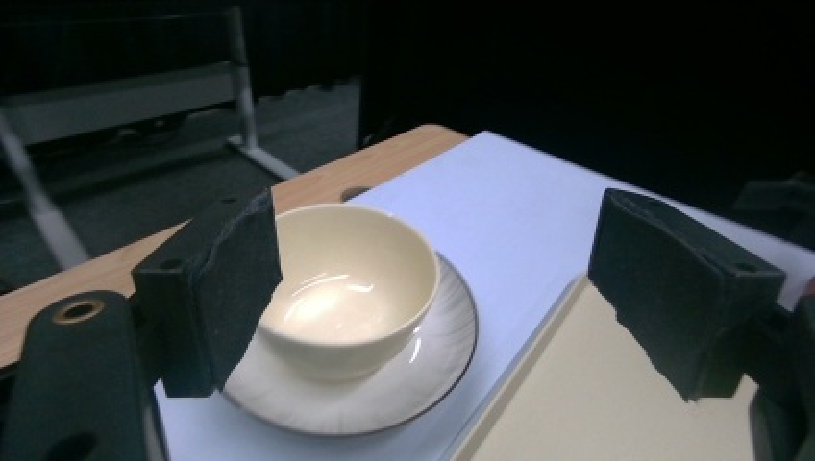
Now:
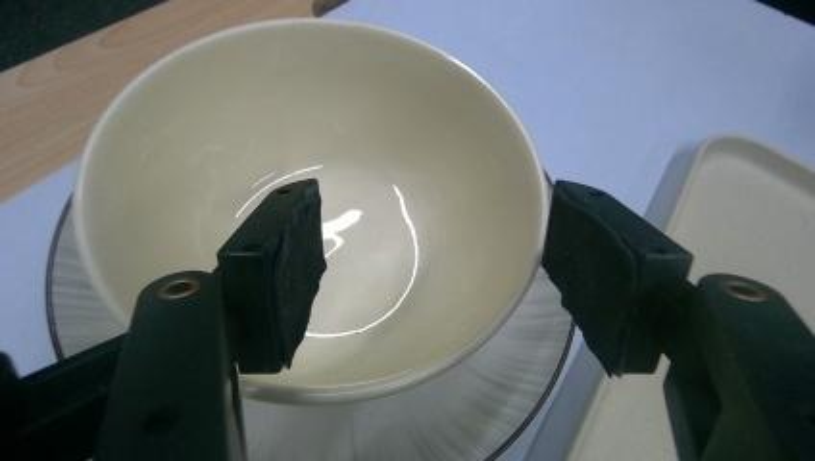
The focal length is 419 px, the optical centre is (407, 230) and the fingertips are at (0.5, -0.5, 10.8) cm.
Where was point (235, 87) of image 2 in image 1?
[292, 239]
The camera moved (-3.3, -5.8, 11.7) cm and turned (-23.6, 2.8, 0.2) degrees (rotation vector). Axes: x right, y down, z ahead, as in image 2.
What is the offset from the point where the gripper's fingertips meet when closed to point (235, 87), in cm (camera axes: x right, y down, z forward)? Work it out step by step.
Match in image 1: (292, 239)
Lens distortion: small
Corrected for the turn = (292, 239) rotated by (23.6, -2.8, -0.2) degrees = (259, 57)
Shift in y = 57 - 87 = -30 px
Pixels from centre = 57 - 230 = -173 px
Depth = (focal length · move down - pixels from centre · move ahead) / shift = (419 · (-5.8) - (-173) · 11.7) / (-30) = (-2430.2 - (-2024.1)) / (-30) = -406.1 / (-30) = 13.5 cm
Right of the camera = (x - centre x) · depth / focal length = (235 - 407) · 13.5 / 419 = -5.5 cm
Down from the camera = (y - centre y) · depth / focal length = (87 - 230) · 13.5 / 419 = -4.6 cm
From the fingertips = (right, down, depth) - fingertips = (-5.5, -4.6, 13.5) - (0.5, -0.5, 10.8) = (-6.0, -4.1, 2.7) cm
Would the fingertips close on that exact spot? no
